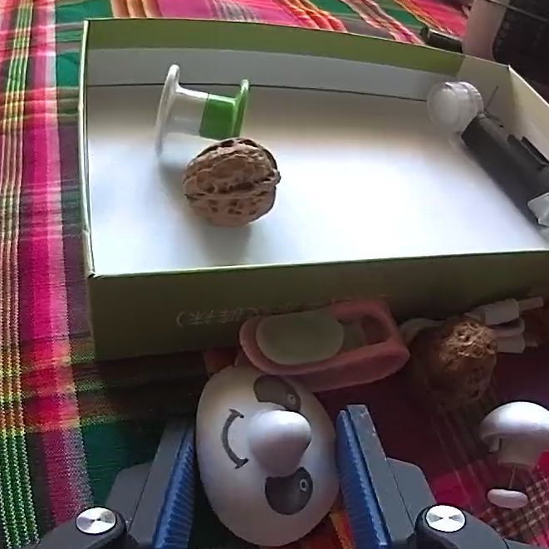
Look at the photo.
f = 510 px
Estimate the walnut at <232, 183>'s real width, not how big it looks in the image. Report lengths in millimetres.

31 millimeters

Estimate the camera's range to the walnut at <232, 183>. Report lengths in millimetres.

156 millimeters

distance camera the white egg-shaped toy at <264, 433>
Report lengths in millimetres.

107 millimeters

